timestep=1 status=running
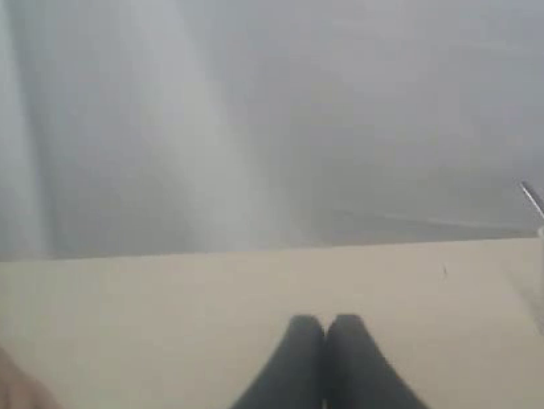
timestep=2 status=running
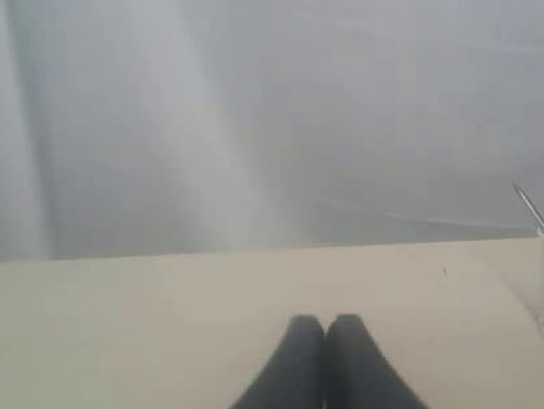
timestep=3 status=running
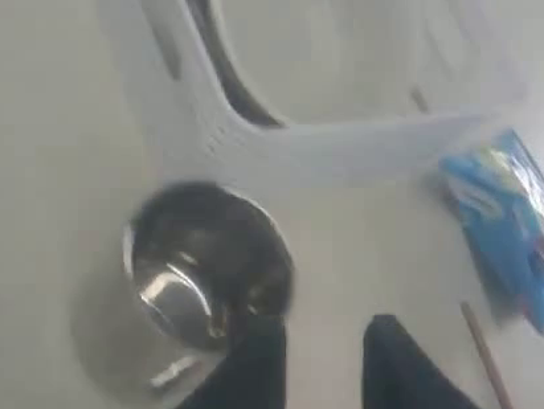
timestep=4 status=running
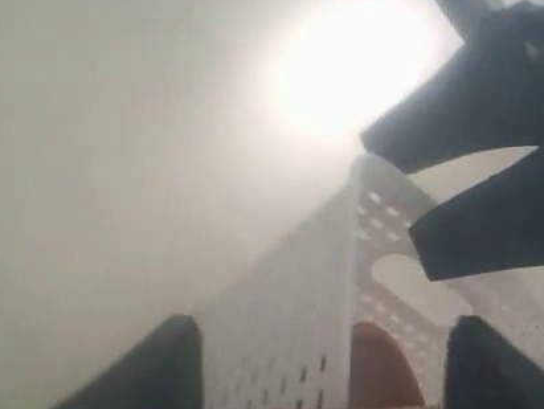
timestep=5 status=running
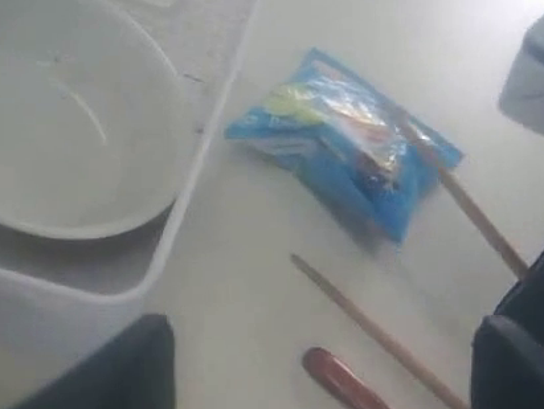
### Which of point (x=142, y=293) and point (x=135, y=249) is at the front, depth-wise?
point (x=142, y=293)

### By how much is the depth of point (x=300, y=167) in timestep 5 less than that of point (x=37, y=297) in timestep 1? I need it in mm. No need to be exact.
246

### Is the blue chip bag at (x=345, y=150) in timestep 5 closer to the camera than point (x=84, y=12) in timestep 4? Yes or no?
no

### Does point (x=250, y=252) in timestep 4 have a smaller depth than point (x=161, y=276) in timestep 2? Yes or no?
yes

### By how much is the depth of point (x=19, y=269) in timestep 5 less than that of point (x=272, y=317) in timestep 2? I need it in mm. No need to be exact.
269

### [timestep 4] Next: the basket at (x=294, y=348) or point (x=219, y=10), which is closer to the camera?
basket at (x=294, y=348)

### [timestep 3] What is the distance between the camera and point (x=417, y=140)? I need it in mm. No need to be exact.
349

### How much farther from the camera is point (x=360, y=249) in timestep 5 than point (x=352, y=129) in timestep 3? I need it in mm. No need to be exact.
103

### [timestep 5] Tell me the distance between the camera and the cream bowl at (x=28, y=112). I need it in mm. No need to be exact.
323

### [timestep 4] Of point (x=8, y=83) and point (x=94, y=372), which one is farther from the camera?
point (x=8, y=83)

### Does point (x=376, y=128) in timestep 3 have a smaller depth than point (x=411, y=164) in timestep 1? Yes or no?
yes

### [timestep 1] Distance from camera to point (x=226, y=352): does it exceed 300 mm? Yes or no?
yes

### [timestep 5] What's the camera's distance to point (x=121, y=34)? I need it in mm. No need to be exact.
331

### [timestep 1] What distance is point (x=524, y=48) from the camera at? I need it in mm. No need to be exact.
772

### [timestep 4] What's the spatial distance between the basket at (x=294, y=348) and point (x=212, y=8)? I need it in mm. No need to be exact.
288

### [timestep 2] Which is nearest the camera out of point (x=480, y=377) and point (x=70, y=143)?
point (x=480, y=377)

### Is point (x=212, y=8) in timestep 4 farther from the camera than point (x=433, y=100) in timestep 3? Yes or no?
no

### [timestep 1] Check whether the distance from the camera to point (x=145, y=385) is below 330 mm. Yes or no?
no

